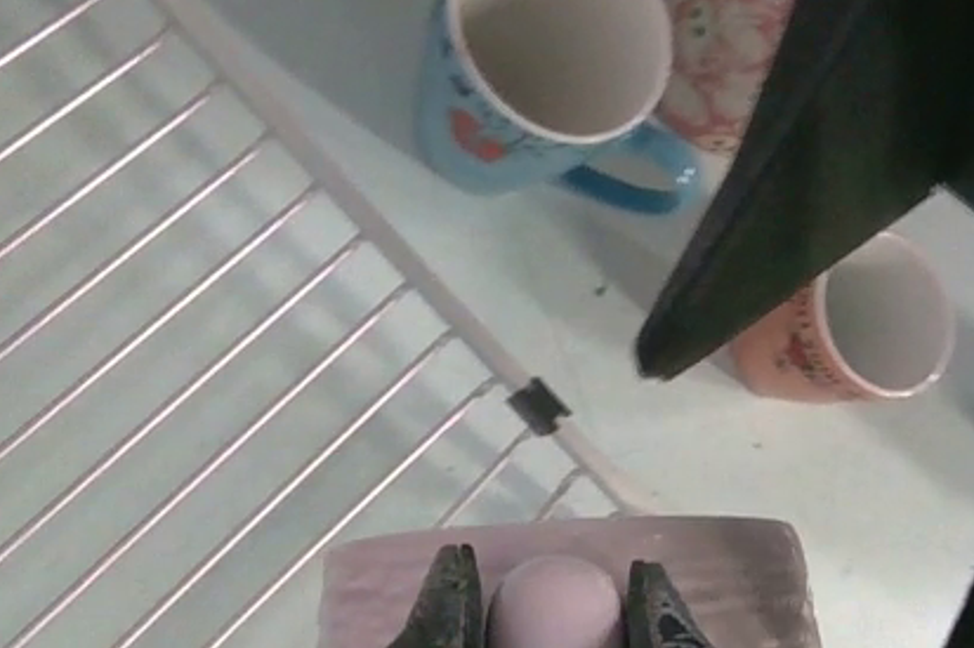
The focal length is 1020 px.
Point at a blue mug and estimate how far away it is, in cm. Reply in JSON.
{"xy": [548, 31], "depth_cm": 39.9}
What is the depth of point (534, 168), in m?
0.371
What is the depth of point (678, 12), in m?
0.443
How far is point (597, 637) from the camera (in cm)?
10.6
